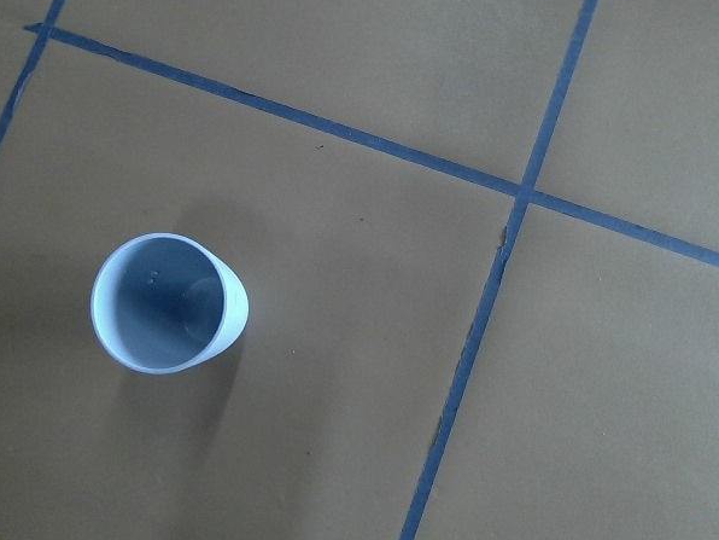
The camera's distance to the spot at pixel (390, 356) comes out to 0.41 metres.
The spot at pixel (668, 64) is at a depth of 0.43 metres.
The camera is separated from the spot at pixel (340, 99) by 0.43 metres.
From the spot at pixel (452, 41) to the spot at pixel (284, 530) it is 0.39 metres.
The spot at pixel (553, 306) lies at roughly 0.41 metres from the camera.
